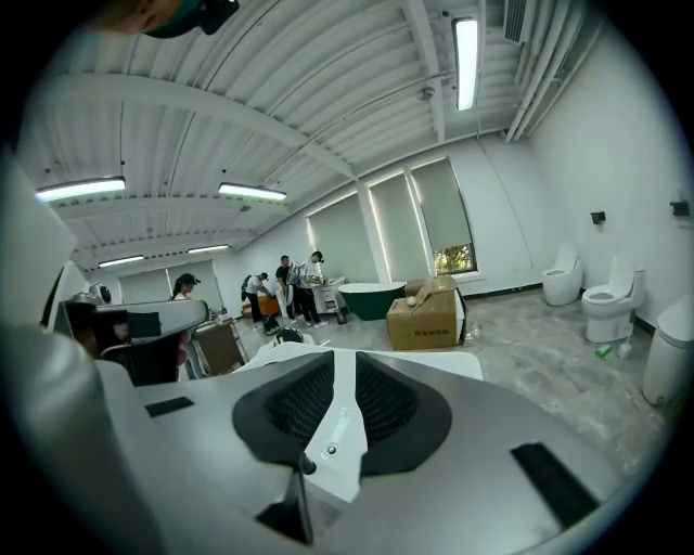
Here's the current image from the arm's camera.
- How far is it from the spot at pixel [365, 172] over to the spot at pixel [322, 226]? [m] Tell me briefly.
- About 1.59 m, straight-line.
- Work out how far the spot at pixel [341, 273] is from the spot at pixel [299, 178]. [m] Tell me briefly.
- approx 2.17 m
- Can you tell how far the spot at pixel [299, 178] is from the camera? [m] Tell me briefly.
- Approximately 2.74 m.
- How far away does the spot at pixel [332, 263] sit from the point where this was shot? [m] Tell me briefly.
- It's about 3.83 m away.
